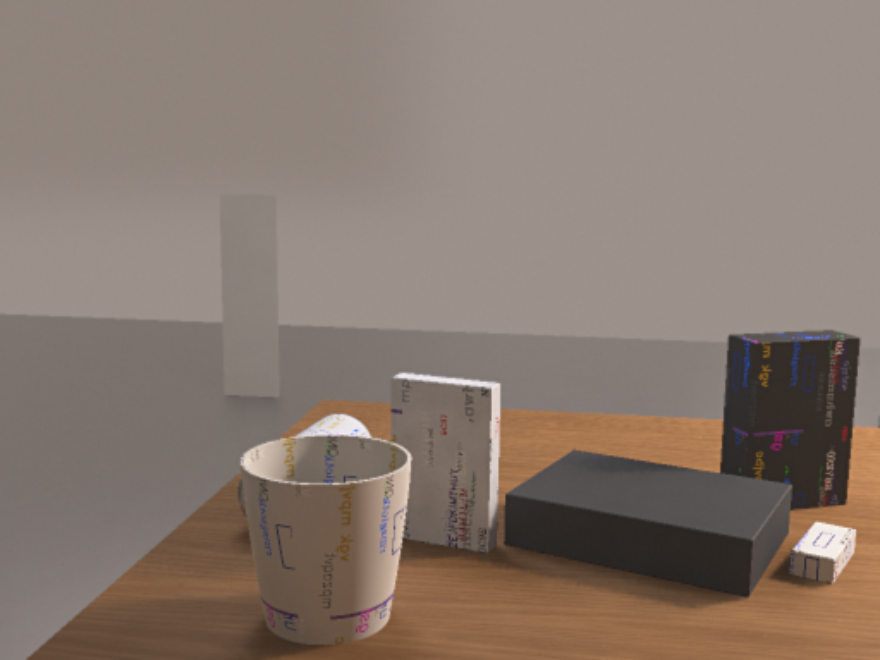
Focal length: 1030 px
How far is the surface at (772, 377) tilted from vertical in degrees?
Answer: 0
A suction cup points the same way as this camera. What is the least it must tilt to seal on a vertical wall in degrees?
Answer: 10
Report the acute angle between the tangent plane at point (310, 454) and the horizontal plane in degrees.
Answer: 86
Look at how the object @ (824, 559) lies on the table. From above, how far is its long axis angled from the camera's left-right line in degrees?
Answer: 57
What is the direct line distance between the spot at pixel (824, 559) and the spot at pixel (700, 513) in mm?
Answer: 77
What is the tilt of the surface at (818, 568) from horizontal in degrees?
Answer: 90
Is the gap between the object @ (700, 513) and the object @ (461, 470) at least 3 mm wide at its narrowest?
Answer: yep
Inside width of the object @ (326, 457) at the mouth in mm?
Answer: 88
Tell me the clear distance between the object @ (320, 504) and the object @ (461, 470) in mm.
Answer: 76
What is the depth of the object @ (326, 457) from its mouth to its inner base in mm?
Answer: 83
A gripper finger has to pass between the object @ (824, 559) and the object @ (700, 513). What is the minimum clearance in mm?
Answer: 14
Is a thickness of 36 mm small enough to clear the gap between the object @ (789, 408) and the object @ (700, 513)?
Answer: nope
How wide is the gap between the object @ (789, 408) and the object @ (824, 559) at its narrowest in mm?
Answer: 61
